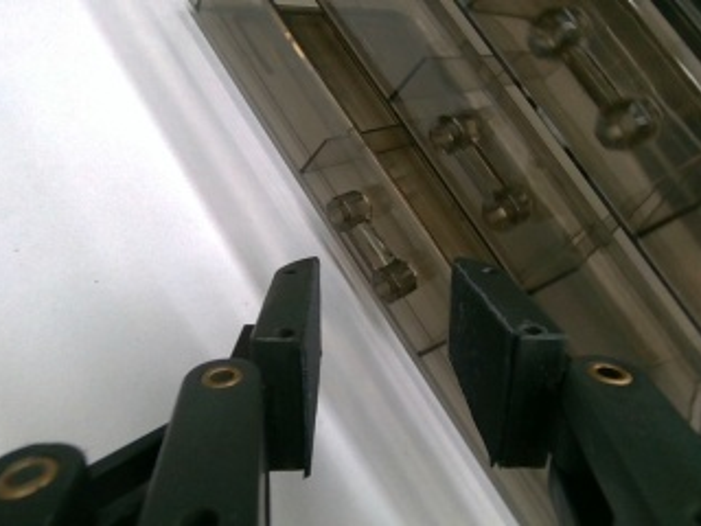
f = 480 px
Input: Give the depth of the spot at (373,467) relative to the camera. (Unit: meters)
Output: About 0.13 meters
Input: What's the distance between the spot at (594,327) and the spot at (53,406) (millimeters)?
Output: About 132 millimeters
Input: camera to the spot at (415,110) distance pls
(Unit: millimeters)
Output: About 141 millimeters
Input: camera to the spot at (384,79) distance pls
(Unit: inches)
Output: About 6 inches
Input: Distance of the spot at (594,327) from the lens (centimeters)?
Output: About 13 centimeters
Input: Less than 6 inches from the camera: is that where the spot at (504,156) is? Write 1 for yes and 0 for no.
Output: 1
